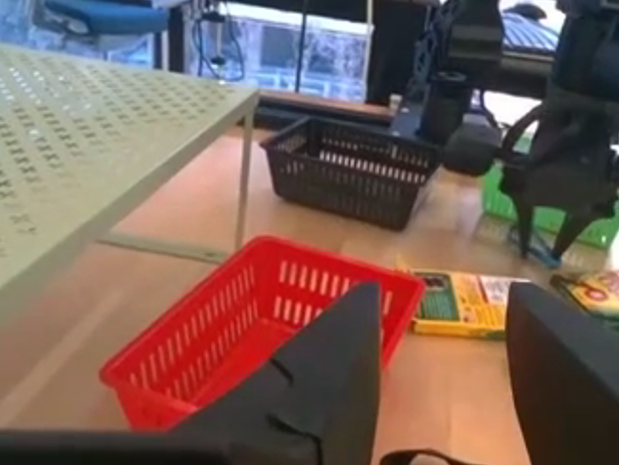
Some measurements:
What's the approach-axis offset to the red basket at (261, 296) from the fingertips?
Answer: The red basket at (261, 296) is 25.5 cm ahead.
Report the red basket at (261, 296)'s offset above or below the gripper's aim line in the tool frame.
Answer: The TCP, moving up or down in gripper coordinates to center on the red basket at (261, 296), needs to go 13.5 cm down.
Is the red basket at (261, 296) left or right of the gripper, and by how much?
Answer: 9.0 cm left to line up with the red basket at (261, 296).
